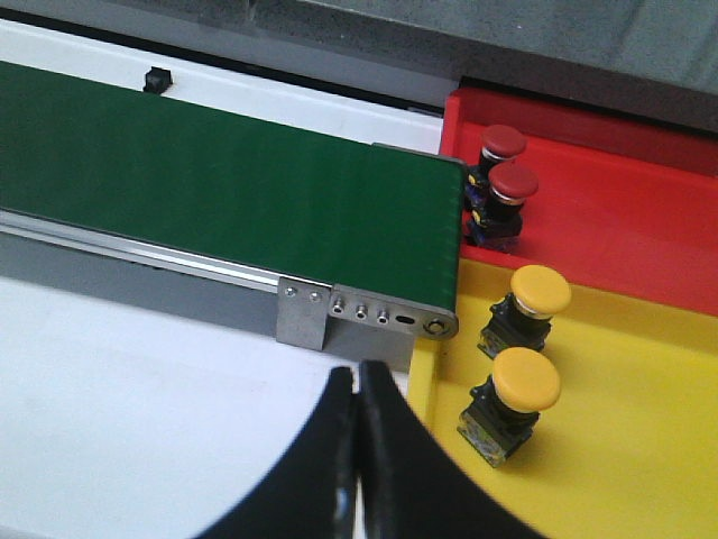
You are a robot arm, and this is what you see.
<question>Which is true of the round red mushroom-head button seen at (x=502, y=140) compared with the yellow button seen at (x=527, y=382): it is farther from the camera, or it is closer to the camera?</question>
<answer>farther</answer>
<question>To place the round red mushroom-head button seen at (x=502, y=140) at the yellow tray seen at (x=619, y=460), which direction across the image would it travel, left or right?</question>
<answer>right</answer>
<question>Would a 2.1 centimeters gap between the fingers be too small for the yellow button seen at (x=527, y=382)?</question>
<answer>yes</answer>
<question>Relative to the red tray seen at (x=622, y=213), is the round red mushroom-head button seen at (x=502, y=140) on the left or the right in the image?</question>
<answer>left</answer>
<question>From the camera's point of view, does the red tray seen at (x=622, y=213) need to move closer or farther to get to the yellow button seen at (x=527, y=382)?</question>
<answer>closer</answer>
